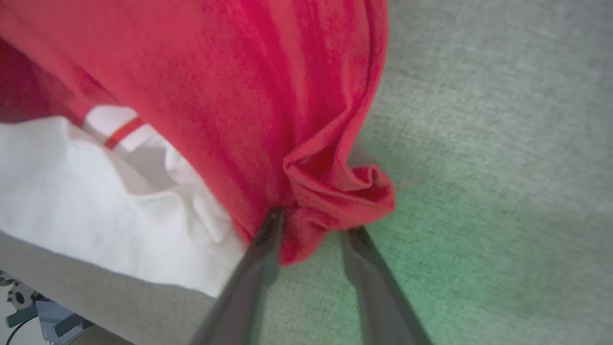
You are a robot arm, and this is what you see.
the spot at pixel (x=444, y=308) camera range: 8 centimeters
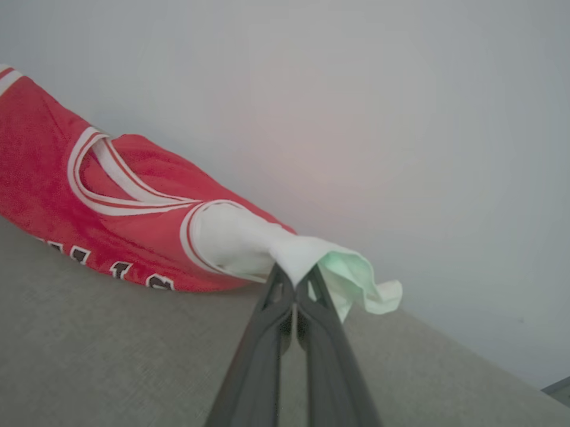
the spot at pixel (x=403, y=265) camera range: 43 centimeters
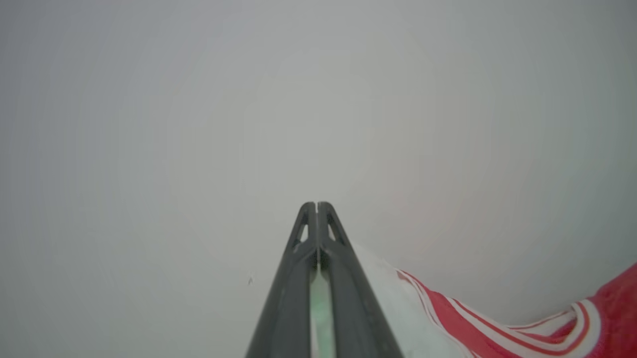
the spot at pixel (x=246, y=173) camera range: 33 centimeters
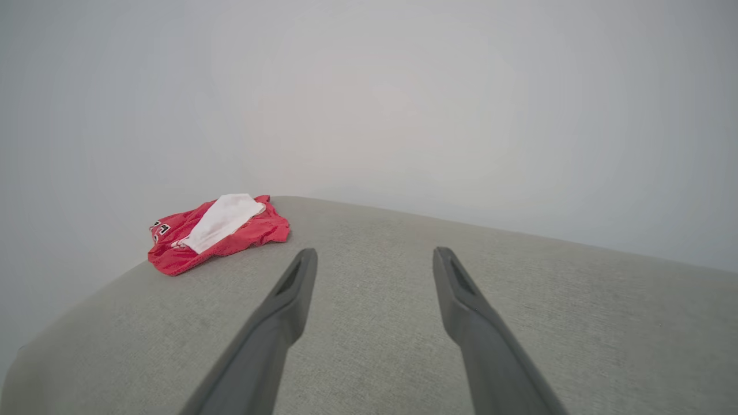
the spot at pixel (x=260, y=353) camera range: 7 centimeters
